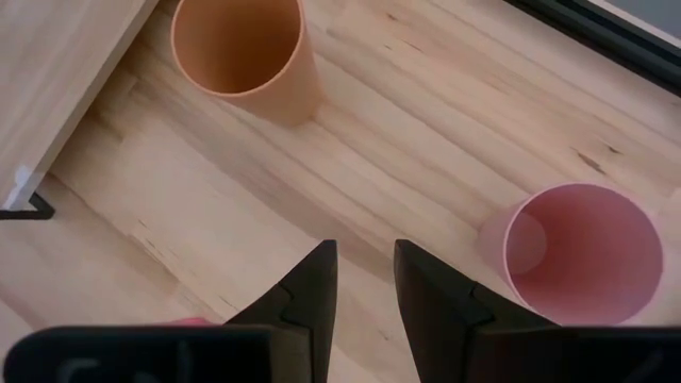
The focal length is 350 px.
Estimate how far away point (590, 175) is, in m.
0.289
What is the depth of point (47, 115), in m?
0.318
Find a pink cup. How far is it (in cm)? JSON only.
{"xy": [580, 255], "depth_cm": 24.4}
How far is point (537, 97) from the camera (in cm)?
30.0
